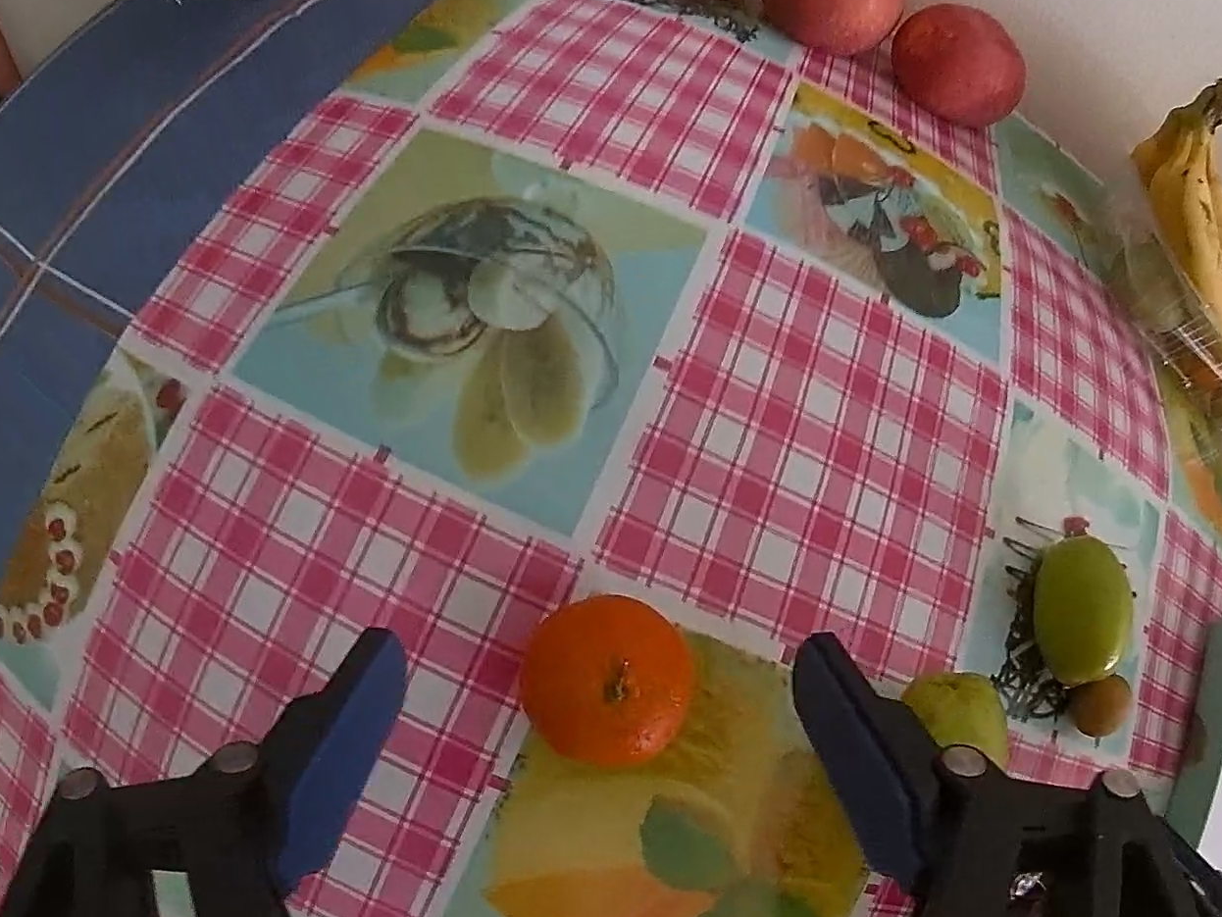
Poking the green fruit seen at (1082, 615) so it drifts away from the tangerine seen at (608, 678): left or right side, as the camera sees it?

left

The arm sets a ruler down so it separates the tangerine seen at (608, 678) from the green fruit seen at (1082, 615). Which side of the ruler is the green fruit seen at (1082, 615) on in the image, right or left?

right

